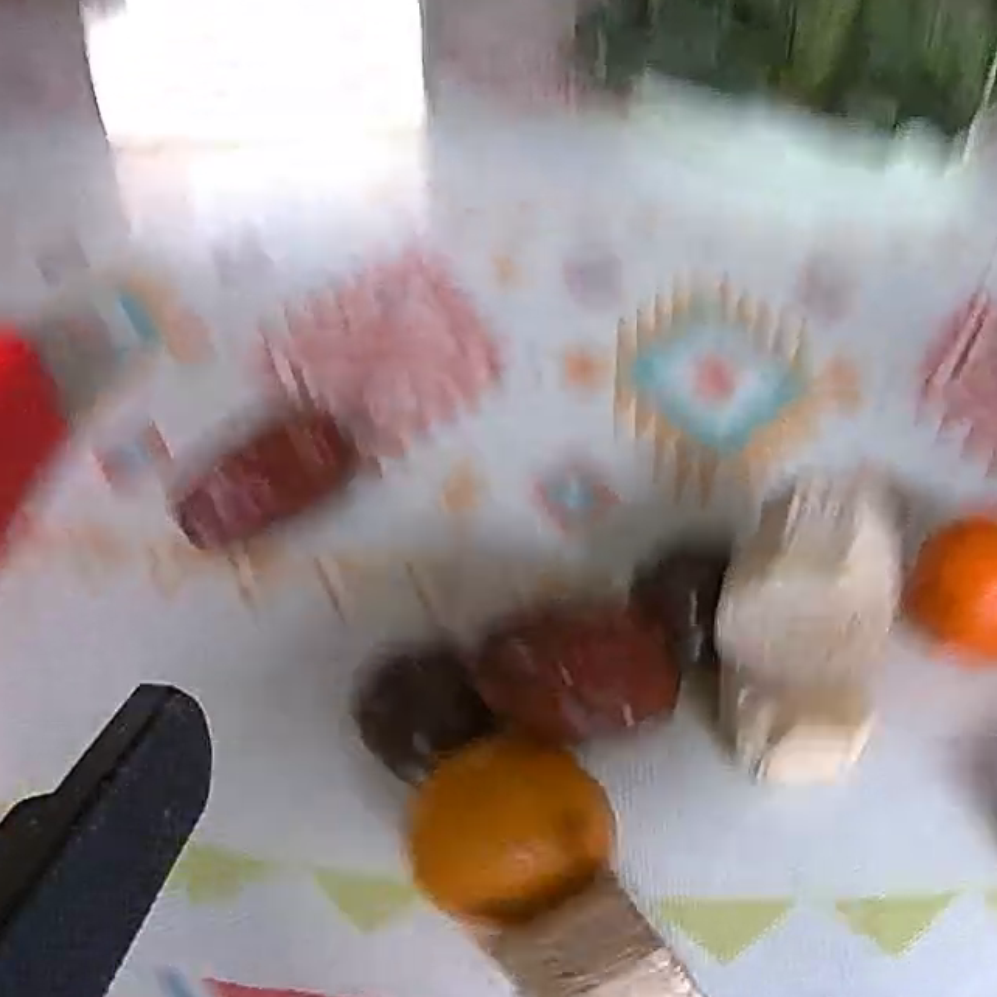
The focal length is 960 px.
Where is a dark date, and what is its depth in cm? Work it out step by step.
Location: (280, 472)
Endpoints: (245, 438), (288, 522)
Apparent size = sqrt((288 - 245)^2 + (522 - 438)^2) = 94 px
Actual size ≈ 2.0 cm
Depth = focal length * actual size / apparent size = 960 * 2.0 / 94 = 20.4 cm
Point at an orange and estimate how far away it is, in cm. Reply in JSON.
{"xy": [513, 823], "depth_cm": 13.0}
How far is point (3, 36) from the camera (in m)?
0.464
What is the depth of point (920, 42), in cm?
32.7
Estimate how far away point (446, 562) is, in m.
0.205
